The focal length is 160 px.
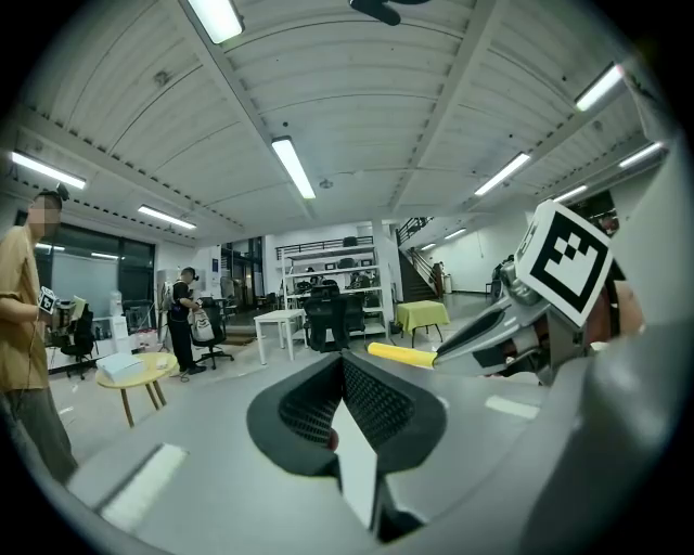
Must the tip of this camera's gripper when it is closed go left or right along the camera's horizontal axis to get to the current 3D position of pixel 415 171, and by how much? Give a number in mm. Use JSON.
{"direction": "right", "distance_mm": 1118}

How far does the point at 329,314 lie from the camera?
1.857m

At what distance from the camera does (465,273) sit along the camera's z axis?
205.41 inches

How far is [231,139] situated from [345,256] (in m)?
2.993

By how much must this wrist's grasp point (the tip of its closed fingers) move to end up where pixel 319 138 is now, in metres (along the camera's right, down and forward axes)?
(-0.290, -1.707, 1.520)

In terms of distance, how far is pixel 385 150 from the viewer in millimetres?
1898

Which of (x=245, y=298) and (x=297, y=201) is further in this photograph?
(x=245, y=298)

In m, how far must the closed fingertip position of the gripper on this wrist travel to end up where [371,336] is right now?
3.348

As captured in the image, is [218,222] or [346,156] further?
[218,222]

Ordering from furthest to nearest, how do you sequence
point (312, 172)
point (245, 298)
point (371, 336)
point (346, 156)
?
point (245, 298), point (371, 336), point (312, 172), point (346, 156)

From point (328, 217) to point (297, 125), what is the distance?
2.486m

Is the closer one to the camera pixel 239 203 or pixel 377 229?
pixel 239 203

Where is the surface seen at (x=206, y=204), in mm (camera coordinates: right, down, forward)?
(-2622, -1360, 2470)

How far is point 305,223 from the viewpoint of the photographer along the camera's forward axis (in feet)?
12.764

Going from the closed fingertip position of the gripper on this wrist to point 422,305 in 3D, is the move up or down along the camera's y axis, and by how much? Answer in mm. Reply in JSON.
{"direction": "down", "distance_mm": 479}

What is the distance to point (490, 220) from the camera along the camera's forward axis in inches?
153.40

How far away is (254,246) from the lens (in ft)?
17.074

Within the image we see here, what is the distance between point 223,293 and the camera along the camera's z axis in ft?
15.778

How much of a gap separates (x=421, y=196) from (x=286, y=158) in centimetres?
297.0

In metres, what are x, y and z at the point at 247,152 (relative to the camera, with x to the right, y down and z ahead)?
(-1.196, -1.547, 1.604)

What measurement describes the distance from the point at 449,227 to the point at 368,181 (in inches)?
158.74

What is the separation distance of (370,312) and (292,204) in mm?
2951

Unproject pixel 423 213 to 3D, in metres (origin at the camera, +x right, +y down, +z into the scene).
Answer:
(2.016, -1.548, 3.711)

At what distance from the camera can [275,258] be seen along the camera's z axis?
5.377 meters

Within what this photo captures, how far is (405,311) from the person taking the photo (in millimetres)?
2617

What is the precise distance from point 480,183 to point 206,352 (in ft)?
21.198

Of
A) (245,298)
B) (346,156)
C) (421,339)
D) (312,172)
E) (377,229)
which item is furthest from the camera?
(245,298)
